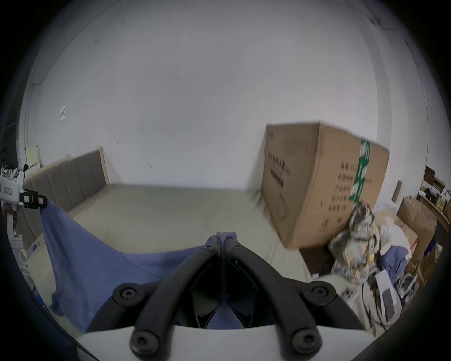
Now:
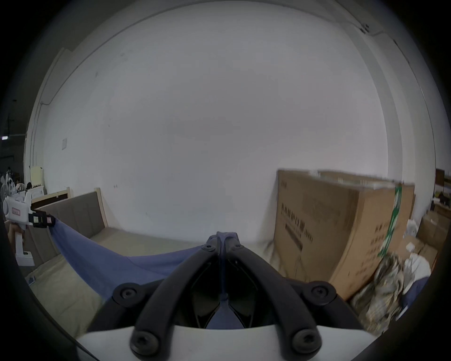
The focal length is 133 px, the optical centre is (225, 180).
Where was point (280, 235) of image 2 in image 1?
[267, 181]
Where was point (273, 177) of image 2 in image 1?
[262, 131]
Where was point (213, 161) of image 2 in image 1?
[211, 114]
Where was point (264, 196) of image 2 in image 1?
[254, 147]
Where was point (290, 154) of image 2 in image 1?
[279, 113]
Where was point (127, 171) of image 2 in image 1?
[131, 126]
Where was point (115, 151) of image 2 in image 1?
[119, 109]
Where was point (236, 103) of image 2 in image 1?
[234, 67]
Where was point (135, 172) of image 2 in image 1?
[138, 126]
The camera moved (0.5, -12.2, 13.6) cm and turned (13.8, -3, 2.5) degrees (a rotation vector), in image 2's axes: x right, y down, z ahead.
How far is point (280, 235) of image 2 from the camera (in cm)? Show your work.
In image 1: (267, 181)
Lens distortion: too large to triangulate
Depth by eye ≈ 69.0 cm
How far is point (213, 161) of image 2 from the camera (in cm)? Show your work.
In image 1: (211, 114)
Lens distortion: too large to triangulate
Depth by eye ≈ 80.7 cm
